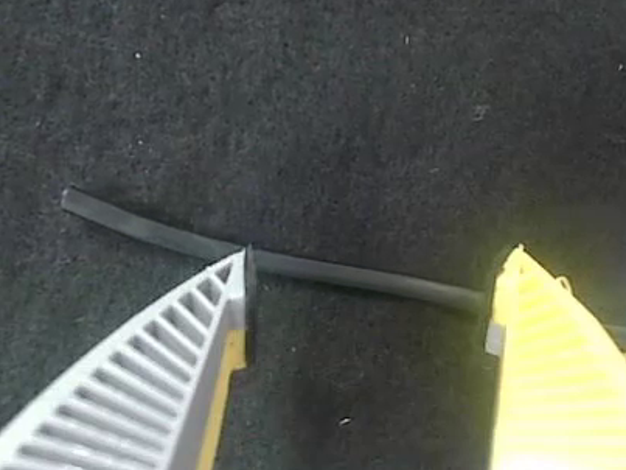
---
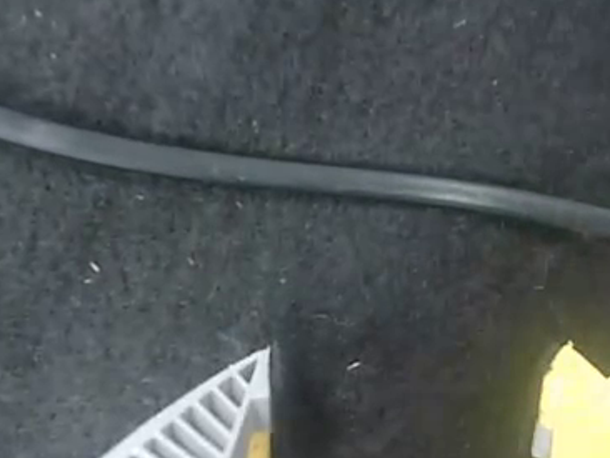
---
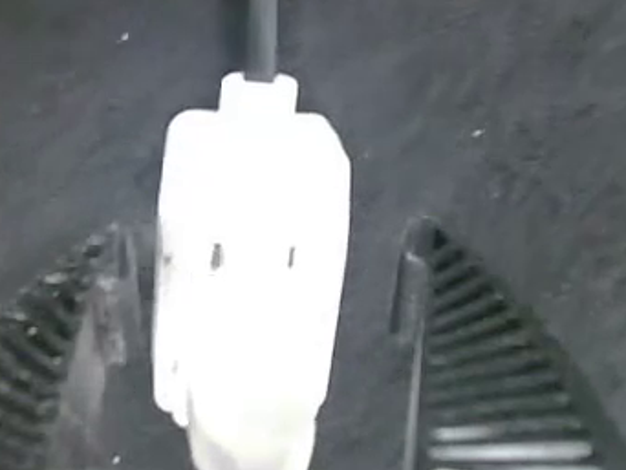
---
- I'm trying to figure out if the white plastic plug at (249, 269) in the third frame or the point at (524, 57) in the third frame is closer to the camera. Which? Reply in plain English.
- It looks like the white plastic plug at (249, 269) in the third frame is nearer.
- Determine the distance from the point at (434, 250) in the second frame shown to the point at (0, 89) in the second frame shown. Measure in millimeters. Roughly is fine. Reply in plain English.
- They're about 75 mm apart.
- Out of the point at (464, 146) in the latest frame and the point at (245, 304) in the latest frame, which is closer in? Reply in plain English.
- It looks like the point at (245, 304) in the latest frame is nearer.
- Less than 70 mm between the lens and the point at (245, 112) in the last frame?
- Nope
